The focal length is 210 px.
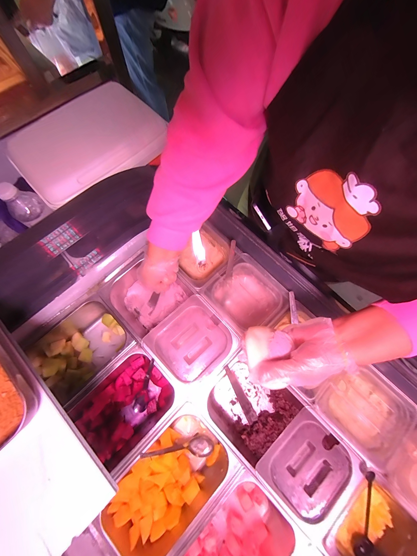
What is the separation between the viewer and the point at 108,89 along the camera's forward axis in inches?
18.73

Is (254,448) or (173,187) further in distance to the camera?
(254,448)

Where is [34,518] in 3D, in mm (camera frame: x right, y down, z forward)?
(-217, 300, 266)

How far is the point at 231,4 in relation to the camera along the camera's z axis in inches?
7.21

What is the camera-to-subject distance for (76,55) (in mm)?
1143

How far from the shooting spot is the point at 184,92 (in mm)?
273

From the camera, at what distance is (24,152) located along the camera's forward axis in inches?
16.10

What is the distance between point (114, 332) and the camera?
0.553m

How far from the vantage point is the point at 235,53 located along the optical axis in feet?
0.664

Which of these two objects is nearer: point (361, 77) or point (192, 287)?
point (361, 77)

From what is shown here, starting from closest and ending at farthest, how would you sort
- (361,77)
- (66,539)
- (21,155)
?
(361,77)
(66,539)
(21,155)

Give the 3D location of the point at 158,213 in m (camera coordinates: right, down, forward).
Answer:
(-0.083, -0.108, 0.357)

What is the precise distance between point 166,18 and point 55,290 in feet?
8.913

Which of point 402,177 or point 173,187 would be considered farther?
point 173,187

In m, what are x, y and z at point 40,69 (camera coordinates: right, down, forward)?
(-0.573, -0.712, 0.727)

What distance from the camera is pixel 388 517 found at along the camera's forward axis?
1.470 feet

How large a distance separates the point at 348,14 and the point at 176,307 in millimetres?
539

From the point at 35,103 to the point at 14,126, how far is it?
7.1cm

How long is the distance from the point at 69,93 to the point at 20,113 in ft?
0.389

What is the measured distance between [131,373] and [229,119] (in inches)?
20.90

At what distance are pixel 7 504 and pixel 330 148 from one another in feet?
1.860

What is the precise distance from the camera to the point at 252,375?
305mm

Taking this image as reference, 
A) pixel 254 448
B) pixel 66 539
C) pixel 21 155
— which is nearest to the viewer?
pixel 66 539
